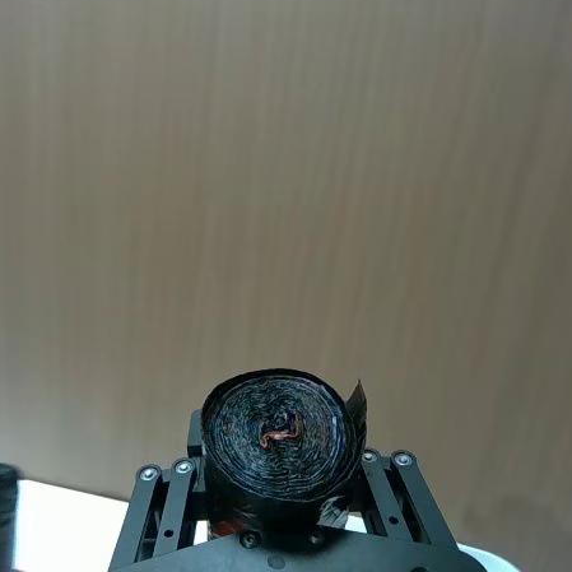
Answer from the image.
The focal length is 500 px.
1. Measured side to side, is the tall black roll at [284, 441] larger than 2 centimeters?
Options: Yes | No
Yes
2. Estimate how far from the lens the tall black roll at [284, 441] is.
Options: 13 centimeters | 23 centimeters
13 centimeters
